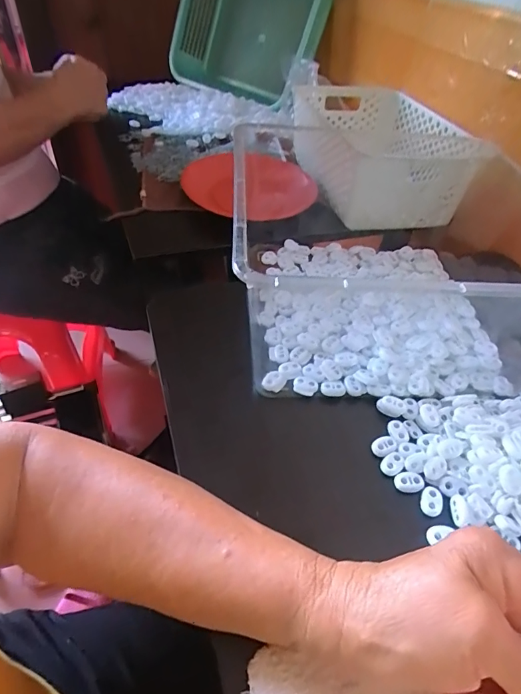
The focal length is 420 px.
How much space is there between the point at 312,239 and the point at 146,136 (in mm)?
460

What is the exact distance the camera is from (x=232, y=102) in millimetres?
955

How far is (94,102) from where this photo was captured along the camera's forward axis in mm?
668

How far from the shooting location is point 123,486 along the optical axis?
0.854 ft

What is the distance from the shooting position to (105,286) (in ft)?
2.626

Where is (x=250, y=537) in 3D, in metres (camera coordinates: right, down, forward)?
(-0.005, 0.105, 0.234)

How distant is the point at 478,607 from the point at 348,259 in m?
0.422

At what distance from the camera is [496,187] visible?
559 mm

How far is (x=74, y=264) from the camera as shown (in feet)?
2.498

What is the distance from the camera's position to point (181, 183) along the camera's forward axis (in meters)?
0.660

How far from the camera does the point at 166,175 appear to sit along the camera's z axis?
0.675m

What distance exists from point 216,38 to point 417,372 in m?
1.281

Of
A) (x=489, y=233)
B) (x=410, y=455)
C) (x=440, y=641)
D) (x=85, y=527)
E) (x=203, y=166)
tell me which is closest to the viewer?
(x=440, y=641)

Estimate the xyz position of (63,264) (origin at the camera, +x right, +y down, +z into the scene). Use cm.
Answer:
(-35.3, -14.8, 76.1)

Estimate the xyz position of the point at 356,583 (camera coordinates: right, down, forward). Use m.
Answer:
(0.046, 0.114, 0.204)

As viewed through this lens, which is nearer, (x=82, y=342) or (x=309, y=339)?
(x=309, y=339)

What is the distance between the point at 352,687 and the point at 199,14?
1.456 metres

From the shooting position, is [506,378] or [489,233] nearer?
[506,378]

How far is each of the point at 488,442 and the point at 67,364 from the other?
100.0cm

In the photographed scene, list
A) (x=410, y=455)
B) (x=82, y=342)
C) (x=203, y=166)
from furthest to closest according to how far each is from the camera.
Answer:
(x=82, y=342)
(x=203, y=166)
(x=410, y=455)

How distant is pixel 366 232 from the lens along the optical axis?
0.621m

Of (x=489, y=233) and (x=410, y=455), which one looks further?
(x=489, y=233)
